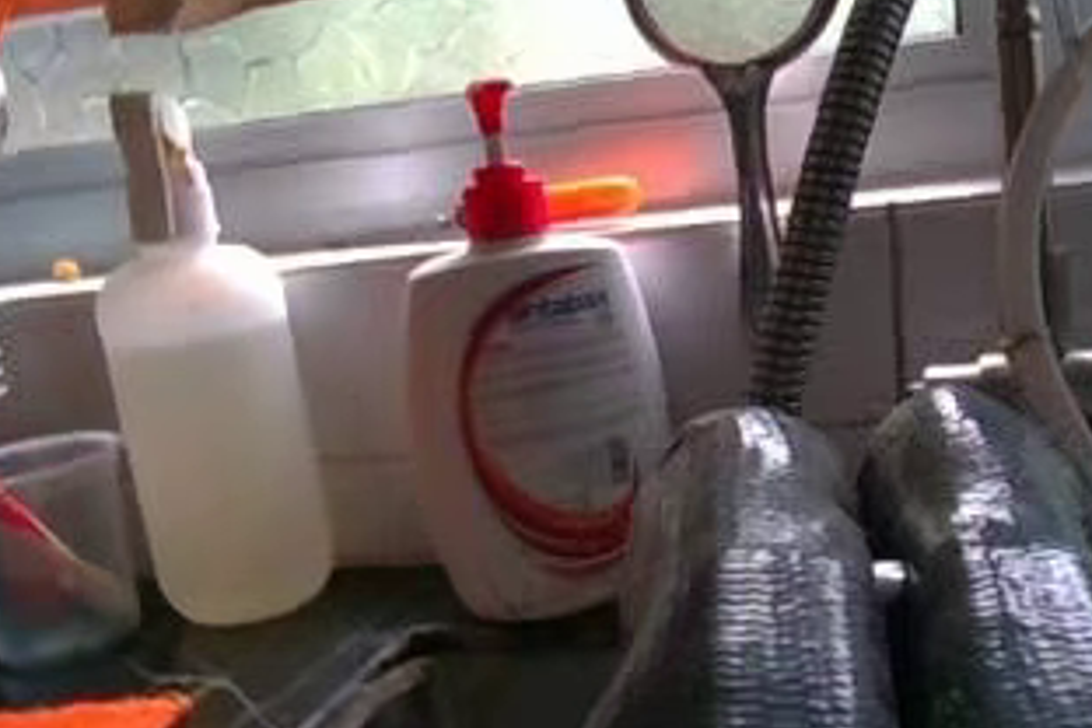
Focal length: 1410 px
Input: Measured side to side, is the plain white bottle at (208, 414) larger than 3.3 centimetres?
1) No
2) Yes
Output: 2
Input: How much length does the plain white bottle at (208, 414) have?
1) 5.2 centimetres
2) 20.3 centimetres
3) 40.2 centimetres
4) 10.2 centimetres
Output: 2
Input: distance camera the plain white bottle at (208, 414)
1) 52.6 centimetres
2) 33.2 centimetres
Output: 1
